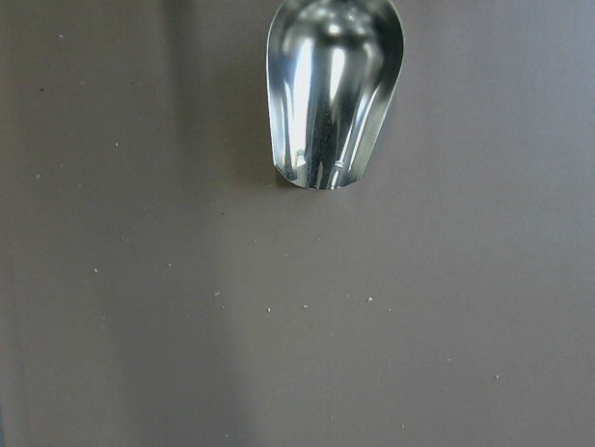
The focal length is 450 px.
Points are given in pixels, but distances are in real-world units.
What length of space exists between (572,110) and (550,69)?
1.50 inches

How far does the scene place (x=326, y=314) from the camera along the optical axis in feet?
1.17

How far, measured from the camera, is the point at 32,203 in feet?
1.14

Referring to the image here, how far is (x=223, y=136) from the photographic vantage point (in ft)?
1.15

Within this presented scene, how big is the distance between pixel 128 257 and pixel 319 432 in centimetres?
20.5

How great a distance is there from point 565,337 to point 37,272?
0.43 m

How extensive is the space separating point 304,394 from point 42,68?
0.33 meters

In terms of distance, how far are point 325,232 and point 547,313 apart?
19.3 cm

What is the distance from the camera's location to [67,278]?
349 mm

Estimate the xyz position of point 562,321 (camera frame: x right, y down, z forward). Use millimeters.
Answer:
(217, 80, 362)

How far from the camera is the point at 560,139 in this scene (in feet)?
1.18

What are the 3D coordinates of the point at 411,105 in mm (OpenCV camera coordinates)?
(91, -94, 354)

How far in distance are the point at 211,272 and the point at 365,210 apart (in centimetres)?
13.2

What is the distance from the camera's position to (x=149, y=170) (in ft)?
1.15

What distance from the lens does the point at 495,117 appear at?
0.36 m

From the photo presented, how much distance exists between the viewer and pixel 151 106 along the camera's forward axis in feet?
1.14

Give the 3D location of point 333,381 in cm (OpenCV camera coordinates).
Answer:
(2.9, 12.7, 35.7)

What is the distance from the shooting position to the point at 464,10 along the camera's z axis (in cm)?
35.3
